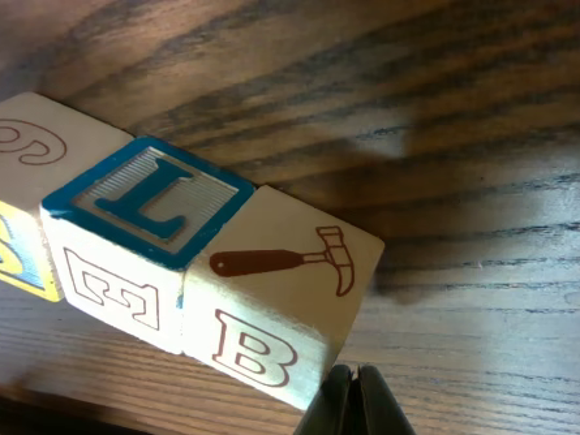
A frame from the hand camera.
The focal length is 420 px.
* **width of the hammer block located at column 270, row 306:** 3.1 cm.
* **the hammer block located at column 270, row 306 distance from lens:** 7.5 cm.
